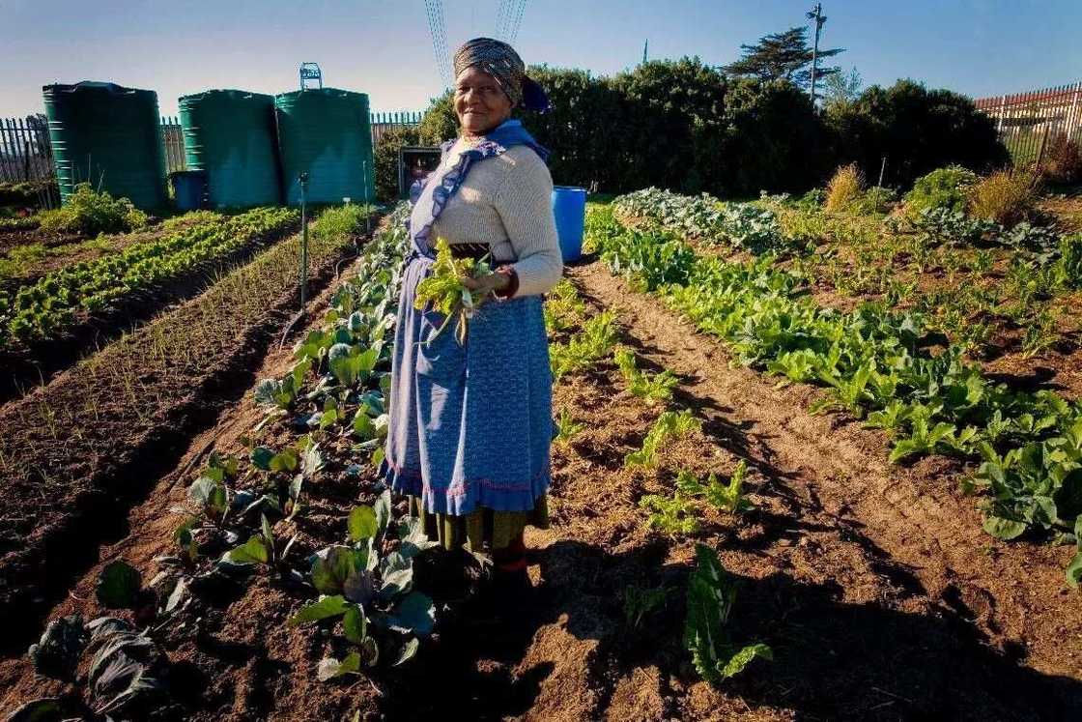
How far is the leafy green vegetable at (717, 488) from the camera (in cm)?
278.5
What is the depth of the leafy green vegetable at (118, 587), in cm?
218.8
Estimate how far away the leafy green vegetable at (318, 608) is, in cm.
201.4
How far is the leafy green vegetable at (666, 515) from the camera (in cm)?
271.5
